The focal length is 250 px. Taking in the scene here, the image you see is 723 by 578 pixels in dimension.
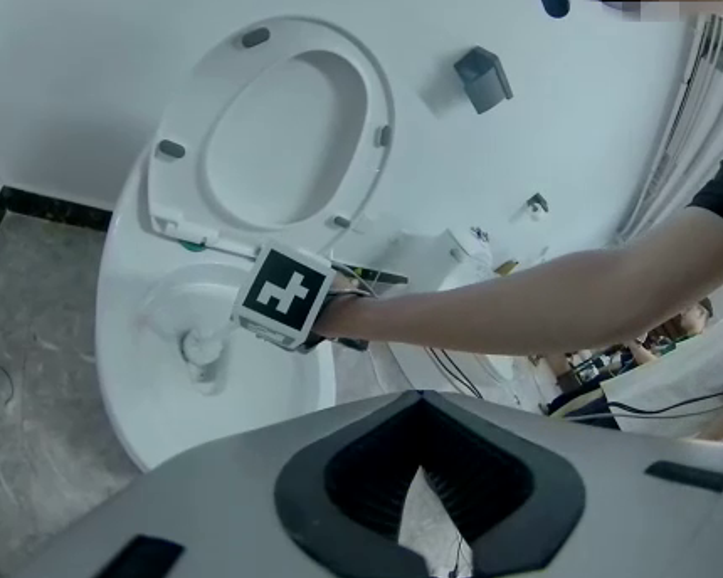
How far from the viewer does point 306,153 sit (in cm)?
42.0

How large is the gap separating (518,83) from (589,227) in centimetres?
298.1

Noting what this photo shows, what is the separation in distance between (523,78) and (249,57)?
957 millimetres

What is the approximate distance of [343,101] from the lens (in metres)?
0.37

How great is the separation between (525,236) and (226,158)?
219.2 centimetres

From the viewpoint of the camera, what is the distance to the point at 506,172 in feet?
3.54

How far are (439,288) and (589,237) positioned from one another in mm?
3561

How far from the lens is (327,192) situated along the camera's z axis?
18.14 inches

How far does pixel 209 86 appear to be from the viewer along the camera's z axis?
0.874ft

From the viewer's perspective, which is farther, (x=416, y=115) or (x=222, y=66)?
(x=416, y=115)

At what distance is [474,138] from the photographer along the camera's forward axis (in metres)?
0.85

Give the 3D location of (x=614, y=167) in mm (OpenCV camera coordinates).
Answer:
(2118, -1021, 1342)

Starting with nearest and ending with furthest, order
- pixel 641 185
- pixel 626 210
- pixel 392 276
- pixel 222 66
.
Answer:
pixel 222 66 → pixel 392 276 → pixel 641 185 → pixel 626 210

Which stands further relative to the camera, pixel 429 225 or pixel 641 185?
pixel 641 185

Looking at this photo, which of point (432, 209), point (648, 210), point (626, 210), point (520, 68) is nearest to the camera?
point (520, 68)

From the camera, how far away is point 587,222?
7.330 feet

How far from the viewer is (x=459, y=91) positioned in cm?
65.1

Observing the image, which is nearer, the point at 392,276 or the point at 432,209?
the point at 432,209

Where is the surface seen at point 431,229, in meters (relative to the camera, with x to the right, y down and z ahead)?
(0.374, -0.325, 1.314)

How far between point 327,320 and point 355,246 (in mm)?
984

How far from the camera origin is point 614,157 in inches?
47.86

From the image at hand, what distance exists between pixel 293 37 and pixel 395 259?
4.062 feet

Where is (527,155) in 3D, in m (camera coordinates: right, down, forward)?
(0.825, -0.683, 1.004)
